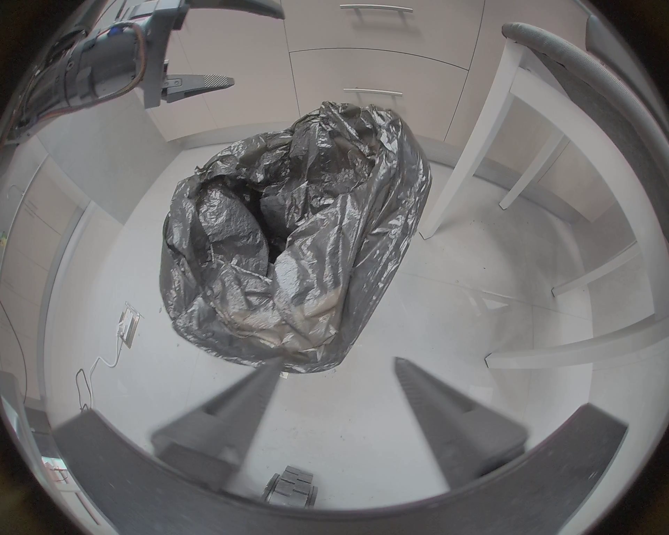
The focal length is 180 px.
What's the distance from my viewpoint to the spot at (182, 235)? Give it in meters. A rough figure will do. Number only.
0.13
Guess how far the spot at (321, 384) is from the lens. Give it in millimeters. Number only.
303
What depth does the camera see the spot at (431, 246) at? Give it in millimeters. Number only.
411
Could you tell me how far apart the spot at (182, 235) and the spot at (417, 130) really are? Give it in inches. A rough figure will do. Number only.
24
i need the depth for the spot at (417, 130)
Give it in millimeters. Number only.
419
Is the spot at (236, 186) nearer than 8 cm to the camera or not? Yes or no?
No
